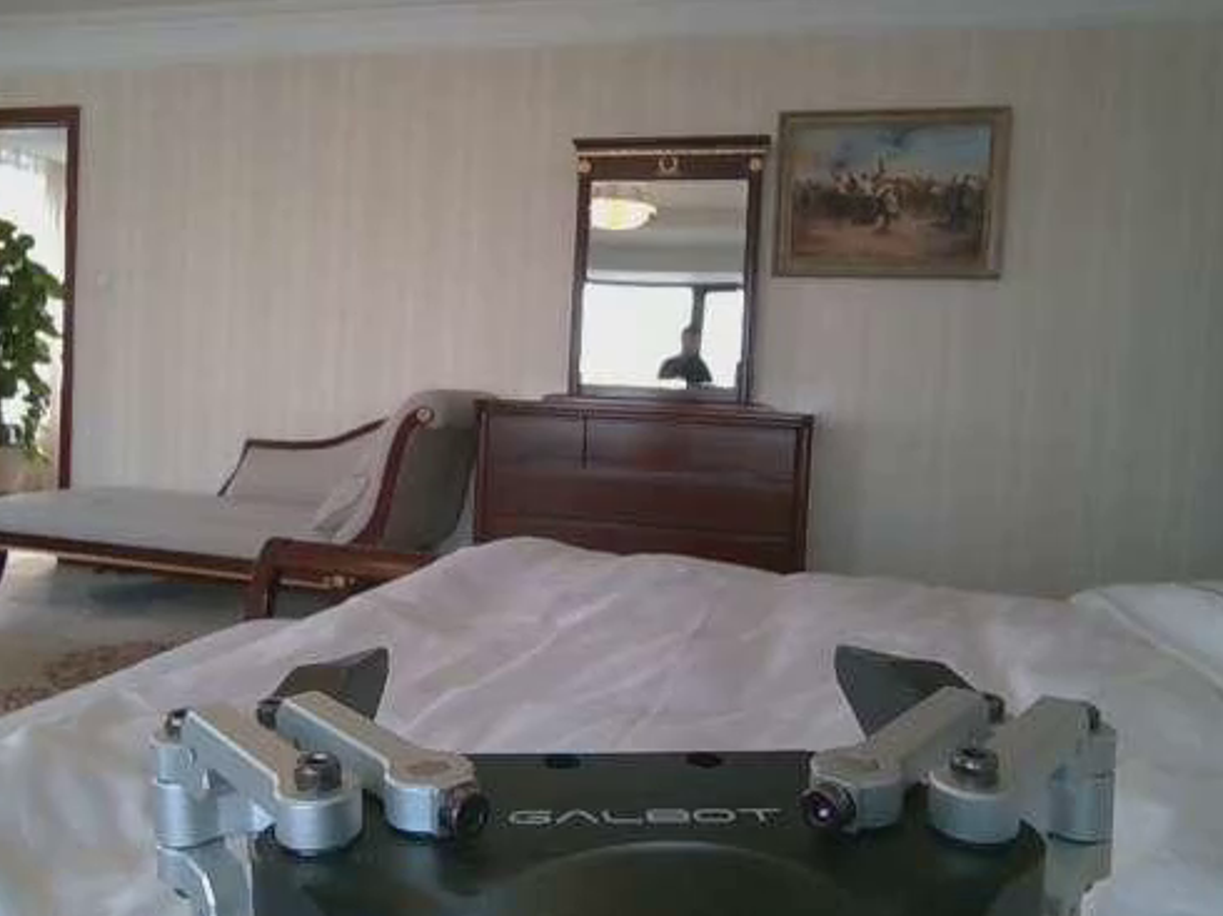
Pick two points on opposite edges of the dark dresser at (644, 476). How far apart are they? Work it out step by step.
Actual size ≈ 112.2 cm
Opposite edges: (479, 460), (807, 493)
Size in pixels = √((807 - 479)² + (493 - 460)²) = 330 px
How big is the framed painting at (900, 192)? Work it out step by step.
Actual size ≈ 77.6 cm
Opposite edges: (779, 192), (1004, 192)
Size in pixels = 1004 - 779 = 225 px
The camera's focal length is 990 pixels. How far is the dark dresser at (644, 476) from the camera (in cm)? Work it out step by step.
Distance from the camera = focal length · actual size / size in pixels = 990 · 112.2 / 330 = 336.6 cm
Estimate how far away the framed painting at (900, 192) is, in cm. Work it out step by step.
Distance from the camera = focal length · actual size / size in pixels = 990 · 77.6 / 225 = 341.4 cm
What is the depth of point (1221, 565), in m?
3.324
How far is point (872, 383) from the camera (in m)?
3.588
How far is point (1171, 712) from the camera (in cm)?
98.2
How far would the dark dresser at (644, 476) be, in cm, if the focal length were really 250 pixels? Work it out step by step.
Distance from the camera = focal length · actual size / size in pixels = 250 · 112.2 / 330 = 85.0 cm
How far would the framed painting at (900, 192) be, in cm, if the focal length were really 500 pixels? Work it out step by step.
Distance from the camera = focal length · actual size / size in pixels = 500 · 77.6 / 225 = 172.4 cm
